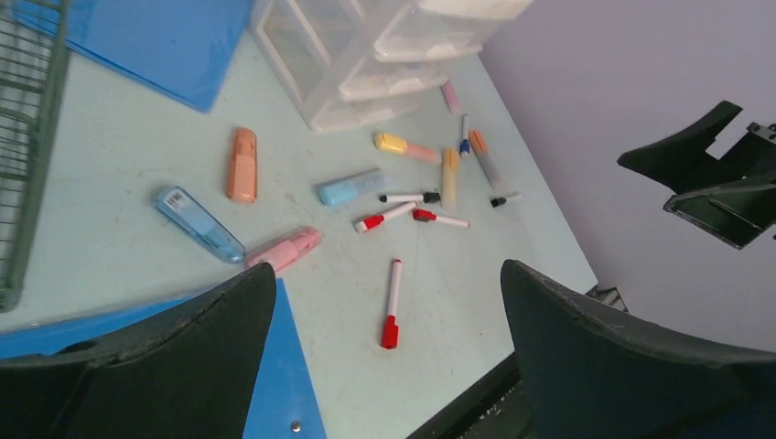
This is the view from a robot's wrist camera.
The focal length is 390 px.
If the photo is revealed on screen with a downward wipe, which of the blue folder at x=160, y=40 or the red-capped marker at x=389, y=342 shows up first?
the blue folder

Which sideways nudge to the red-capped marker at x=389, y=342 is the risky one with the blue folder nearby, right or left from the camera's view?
left

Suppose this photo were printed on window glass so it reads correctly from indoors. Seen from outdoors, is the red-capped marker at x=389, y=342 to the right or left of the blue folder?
left

